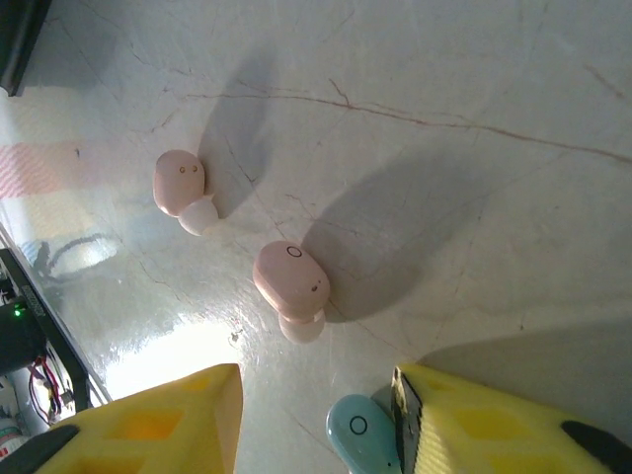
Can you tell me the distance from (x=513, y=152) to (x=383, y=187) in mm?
26

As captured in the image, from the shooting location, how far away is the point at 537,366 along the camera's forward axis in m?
0.07

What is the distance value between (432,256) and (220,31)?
8.1cm

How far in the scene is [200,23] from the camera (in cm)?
10.9

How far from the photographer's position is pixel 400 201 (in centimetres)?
8.1

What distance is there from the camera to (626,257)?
57mm

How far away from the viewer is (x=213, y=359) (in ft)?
0.51

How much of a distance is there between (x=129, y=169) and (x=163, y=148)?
0.03 metres

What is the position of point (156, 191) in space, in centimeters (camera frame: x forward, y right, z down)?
(12.1, -4.8, -1.5)

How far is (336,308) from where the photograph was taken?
3.98 inches

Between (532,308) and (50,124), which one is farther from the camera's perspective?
(50,124)

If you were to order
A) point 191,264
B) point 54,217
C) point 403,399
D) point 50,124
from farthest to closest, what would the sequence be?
point 54,217
point 50,124
point 191,264
point 403,399

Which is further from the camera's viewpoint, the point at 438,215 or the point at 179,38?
the point at 179,38

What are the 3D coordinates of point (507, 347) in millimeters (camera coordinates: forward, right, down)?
(73, 37, 21)

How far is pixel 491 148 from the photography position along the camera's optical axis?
0.07m

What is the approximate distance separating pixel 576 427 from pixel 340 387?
0.192 ft

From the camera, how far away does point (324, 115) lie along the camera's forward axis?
0.289 feet

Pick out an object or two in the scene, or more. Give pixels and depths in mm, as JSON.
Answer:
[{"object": "light blue earbud", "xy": [360, 434], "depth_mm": 95}, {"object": "bench", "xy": [474, 79], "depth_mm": 65}]
